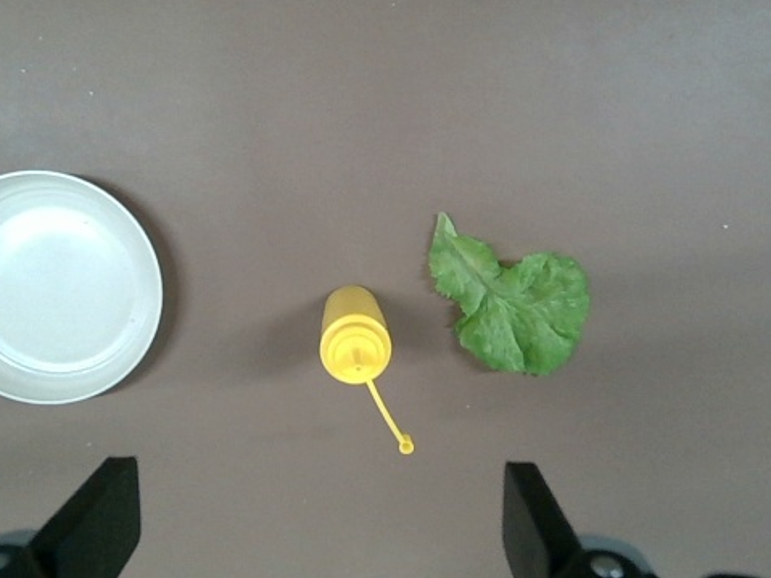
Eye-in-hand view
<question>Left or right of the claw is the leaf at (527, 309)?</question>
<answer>Right.</answer>
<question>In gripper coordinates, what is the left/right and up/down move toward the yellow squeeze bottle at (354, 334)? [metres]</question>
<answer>Right 0.005 metres and down 0.023 metres.</answer>
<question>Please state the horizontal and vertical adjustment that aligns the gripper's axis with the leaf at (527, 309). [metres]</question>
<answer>Right 0.154 metres and down 0.038 metres.</answer>
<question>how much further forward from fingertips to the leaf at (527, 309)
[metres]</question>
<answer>About 0.380 metres.</answer>
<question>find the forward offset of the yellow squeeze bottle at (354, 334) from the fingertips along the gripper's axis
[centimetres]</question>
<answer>About 24.0 centimetres.</answer>
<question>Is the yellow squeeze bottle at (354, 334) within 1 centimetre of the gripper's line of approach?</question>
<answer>No.</answer>
